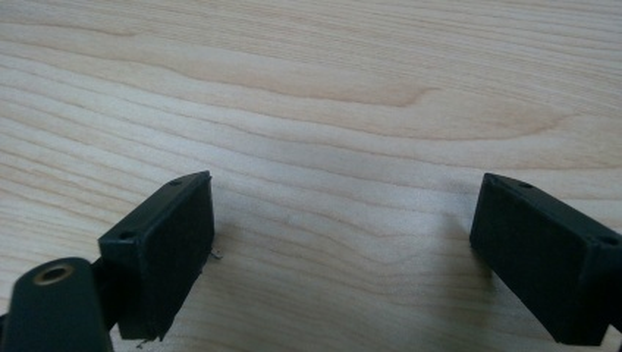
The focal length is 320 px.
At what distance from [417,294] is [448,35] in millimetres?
115

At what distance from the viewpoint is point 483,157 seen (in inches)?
4.54

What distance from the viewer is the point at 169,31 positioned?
148mm

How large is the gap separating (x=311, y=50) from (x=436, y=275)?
104 millimetres

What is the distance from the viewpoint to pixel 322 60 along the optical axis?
138 millimetres

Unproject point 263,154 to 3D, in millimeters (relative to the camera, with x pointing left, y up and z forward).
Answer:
(17, 8, 117)

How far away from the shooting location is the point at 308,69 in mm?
136

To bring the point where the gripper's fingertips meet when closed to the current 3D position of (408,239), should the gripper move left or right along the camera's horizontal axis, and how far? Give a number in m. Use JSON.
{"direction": "right", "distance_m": 0.023}

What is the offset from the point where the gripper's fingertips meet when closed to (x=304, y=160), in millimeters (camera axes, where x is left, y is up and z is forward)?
(11, 12, 3)

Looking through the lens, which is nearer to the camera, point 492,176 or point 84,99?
point 492,176

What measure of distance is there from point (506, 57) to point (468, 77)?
22 millimetres

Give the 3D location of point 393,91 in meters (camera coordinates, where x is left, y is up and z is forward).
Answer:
(-0.034, 0.034, 0.130)

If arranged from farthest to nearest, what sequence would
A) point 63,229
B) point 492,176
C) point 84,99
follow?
point 84,99
point 63,229
point 492,176

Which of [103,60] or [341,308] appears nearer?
[341,308]

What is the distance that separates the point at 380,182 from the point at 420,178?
0.01m

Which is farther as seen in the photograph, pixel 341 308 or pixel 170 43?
pixel 170 43

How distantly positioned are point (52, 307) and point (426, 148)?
11.1 cm

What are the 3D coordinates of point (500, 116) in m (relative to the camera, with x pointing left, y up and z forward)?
(-0.074, 0.023, 0.123)

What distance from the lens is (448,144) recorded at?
11.8 centimetres

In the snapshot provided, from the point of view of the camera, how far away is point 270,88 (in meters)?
0.13

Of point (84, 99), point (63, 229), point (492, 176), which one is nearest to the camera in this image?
point (492, 176)

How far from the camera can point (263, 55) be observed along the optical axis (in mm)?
140

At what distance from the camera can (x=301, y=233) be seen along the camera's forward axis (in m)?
0.10

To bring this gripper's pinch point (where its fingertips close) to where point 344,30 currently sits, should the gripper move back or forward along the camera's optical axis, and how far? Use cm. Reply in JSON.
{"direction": "forward", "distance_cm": 3.4}

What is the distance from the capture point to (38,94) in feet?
0.43

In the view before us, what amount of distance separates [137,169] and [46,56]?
0.08 m

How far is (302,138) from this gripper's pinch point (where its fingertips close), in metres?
0.03
